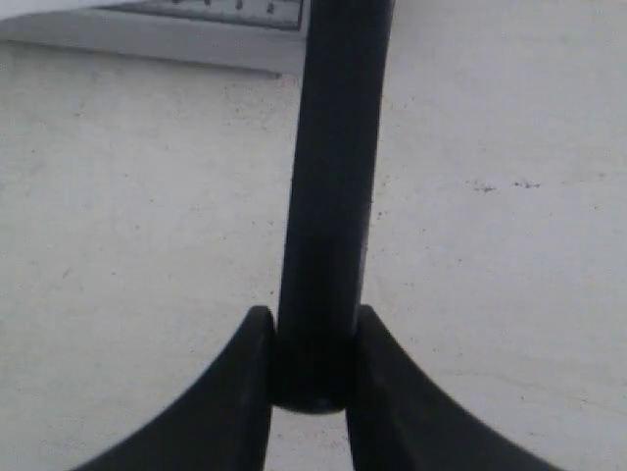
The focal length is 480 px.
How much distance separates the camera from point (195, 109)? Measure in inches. Point (195, 109) sits about 7.1 inches away.
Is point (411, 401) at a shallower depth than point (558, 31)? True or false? True
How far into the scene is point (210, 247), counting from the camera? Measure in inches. Roughly 7.0 inches from the viewpoint.
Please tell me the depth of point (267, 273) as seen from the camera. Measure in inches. That's 6.9 inches.
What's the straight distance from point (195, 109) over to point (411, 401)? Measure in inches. The distance is about 5.5 inches.
